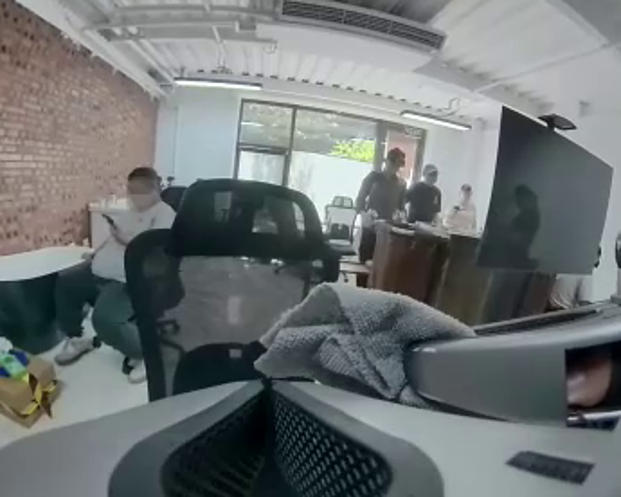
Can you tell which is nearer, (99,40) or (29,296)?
(29,296)

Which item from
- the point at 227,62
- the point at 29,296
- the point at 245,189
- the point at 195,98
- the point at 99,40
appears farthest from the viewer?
the point at 195,98

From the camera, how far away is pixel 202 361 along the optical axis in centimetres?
54.9

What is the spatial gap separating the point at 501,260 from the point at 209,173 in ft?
12.472

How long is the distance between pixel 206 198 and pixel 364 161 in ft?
13.497

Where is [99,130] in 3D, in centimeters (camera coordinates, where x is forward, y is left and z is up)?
(218.5, 217.9, 124.1)

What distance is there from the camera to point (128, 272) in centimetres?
47.5

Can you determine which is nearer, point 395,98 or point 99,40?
point 99,40

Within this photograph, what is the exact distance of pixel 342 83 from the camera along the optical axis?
3480 millimetres

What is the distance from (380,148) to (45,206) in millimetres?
4435

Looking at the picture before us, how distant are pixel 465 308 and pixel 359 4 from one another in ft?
7.824

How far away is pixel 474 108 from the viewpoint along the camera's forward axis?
139.36 inches

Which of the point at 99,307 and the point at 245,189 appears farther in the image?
the point at 99,307

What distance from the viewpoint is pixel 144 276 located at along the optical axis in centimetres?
48.8

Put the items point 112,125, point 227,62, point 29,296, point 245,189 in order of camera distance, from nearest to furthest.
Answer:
point 245,189, point 29,296, point 112,125, point 227,62

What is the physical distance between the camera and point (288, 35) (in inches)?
72.98

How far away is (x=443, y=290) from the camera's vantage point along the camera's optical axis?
56.68 inches

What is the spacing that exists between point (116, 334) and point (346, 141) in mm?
4002

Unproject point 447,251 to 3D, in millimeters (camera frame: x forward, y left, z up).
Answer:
(1402, -730, -18)

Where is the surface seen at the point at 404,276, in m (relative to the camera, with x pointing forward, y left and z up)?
(1.433, -0.499, -0.149)

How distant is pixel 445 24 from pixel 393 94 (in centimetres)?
184.1

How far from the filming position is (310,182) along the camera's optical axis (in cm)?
416.7

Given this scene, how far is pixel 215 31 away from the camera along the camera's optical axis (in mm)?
1946
